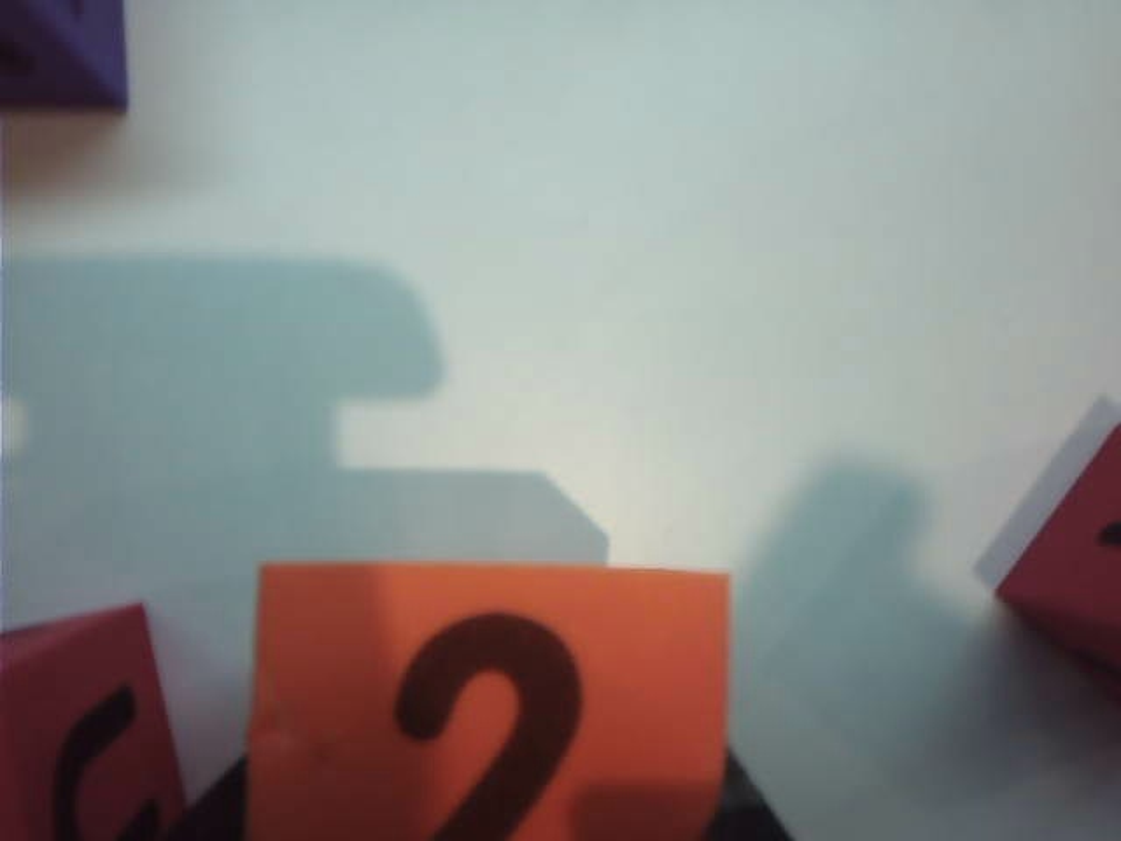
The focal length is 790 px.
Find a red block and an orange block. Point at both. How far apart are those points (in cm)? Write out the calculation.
Red block: at (88, 752), depth ≈ 11.4 cm
Orange block: at (449, 701), depth ≈ 8.3 cm
Offset across the image ≈ 6.0 cm
Depth offset = 11.4 − 8.3 = 3.1 cm
Total distance = √(offset across the image² + depth offset²) = √(6.0² + 3.1²) = 6.8 cm
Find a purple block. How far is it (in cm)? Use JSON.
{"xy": [60, 44], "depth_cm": 12.6}
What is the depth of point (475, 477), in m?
0.156
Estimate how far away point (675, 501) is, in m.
0.162
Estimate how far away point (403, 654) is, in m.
0.084
